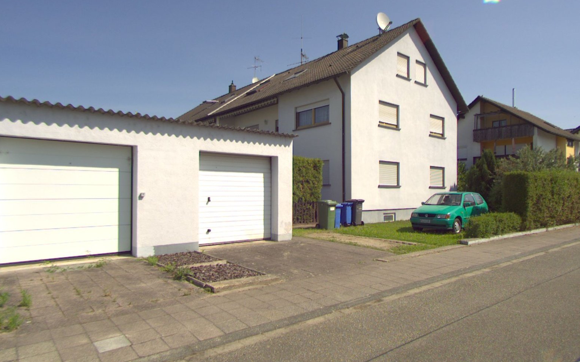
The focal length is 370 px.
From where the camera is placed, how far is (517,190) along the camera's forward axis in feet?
42.2

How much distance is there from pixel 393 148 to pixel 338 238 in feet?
28.5

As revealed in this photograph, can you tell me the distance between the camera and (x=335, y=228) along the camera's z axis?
13717 millimetres

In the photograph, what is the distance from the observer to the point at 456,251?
901cm

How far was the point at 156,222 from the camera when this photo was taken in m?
7.93

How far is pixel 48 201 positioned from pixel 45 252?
921 millimetres

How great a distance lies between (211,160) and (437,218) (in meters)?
7.68

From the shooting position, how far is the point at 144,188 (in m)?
7.78

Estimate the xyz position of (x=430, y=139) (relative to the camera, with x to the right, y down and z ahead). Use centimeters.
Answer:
(781, -222, 2074)

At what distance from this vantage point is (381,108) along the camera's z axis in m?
18.1

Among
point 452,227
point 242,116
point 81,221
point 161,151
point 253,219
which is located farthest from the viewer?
point 242,116

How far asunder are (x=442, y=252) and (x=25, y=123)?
904 cm

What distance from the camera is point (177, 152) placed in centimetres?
827

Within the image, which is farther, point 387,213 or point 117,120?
point 387,213

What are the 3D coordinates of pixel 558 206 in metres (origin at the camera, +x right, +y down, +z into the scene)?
(10.17, 0.95, 14.16)

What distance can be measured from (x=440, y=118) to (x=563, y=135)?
24.1 metres

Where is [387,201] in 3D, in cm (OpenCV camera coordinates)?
(474, 98, 1803)

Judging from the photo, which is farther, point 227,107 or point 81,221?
point 227,107

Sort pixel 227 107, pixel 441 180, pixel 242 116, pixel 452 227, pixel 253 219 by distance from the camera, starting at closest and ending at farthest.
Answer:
pixel 253 219
pixel 452 227
pixel 441 180
pixel 227 107
pixel 242 116

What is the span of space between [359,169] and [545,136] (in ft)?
92.2

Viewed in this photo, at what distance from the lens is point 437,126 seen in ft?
70.4

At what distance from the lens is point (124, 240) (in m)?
7.79

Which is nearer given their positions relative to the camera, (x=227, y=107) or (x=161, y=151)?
(x=161, y=151)
